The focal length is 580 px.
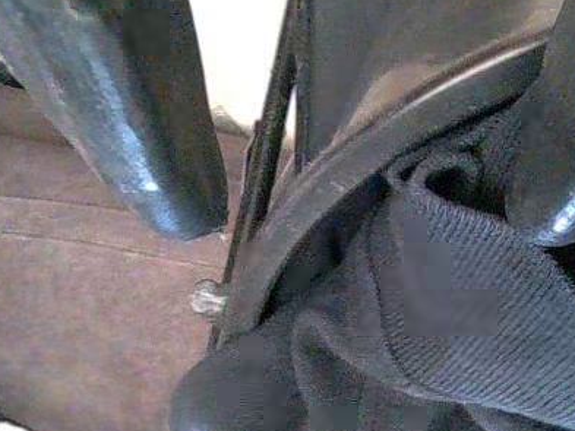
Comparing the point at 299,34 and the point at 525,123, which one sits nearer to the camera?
the point at 525,123

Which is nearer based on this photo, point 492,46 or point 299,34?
point 492,46

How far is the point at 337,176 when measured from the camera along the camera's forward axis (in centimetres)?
12.5

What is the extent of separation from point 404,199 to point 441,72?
2.4 cm

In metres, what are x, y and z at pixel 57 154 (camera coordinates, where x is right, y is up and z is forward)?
(-0.259, 0.068, 0.709)

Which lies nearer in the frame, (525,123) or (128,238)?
(525,123)

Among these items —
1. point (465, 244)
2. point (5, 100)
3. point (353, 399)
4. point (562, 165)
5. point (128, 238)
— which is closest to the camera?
point (562, 165)

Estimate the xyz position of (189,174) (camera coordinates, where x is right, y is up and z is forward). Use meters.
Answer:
(-0.014, 0.006, 0.086)

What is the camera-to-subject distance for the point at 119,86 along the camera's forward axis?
6.6cm

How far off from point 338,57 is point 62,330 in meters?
0.423

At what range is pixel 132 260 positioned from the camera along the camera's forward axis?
0.604m

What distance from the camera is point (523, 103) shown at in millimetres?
99

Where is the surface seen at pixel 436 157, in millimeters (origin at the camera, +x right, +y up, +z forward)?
(28, 11, 109)

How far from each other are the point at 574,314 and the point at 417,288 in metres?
0.031

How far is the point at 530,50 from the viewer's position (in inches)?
3.92

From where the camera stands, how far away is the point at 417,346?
0.116 metres

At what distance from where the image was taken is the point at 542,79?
0.292ft

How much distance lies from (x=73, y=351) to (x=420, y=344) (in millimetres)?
598

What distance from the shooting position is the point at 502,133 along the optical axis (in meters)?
0.102

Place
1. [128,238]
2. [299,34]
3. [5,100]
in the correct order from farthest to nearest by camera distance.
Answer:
[5,100]
[128,238]
[299,34]

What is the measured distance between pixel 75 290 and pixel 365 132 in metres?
0.556

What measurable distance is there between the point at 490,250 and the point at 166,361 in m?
0.571

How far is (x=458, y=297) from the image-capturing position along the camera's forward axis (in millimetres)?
107
